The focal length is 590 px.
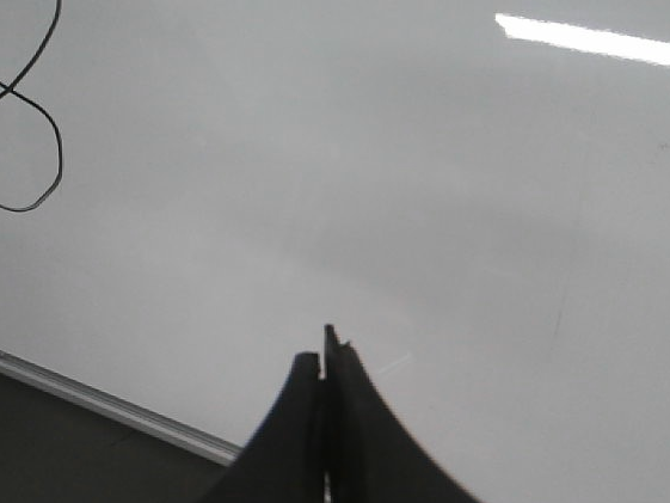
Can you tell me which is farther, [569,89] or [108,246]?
[108,246]

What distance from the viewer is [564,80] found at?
272mm

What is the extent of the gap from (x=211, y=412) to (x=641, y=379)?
25.7 cm

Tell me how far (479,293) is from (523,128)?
0.287 feet

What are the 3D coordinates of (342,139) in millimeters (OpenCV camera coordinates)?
(4, -60, 311)

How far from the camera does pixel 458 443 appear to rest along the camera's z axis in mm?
346

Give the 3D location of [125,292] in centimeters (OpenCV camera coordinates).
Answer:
(-13.9, 2.7, 38.8)

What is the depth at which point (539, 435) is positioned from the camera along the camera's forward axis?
328mm

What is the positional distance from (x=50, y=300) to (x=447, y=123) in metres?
0.30

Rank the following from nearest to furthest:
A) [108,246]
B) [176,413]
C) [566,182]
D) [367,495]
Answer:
[367,495]
[566,182]
[108,246]
[176,413]

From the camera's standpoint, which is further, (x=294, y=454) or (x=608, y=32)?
(x=608, y=32)

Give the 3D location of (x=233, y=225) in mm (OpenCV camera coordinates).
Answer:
(-60, -16, 348)

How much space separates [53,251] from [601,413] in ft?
1.15

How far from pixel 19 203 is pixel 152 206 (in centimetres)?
10.6

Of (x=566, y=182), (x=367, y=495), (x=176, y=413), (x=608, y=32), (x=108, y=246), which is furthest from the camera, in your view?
(x=176, y=413)

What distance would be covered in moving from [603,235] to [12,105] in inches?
14.07

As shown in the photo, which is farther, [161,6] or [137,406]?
[137,406]

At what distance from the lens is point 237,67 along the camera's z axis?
1.042 ft

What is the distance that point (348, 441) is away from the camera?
0.270 feet

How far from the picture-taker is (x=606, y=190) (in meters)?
0.28

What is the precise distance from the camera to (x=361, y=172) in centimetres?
31.4

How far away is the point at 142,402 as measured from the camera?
0.41m

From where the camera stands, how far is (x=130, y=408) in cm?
41.7
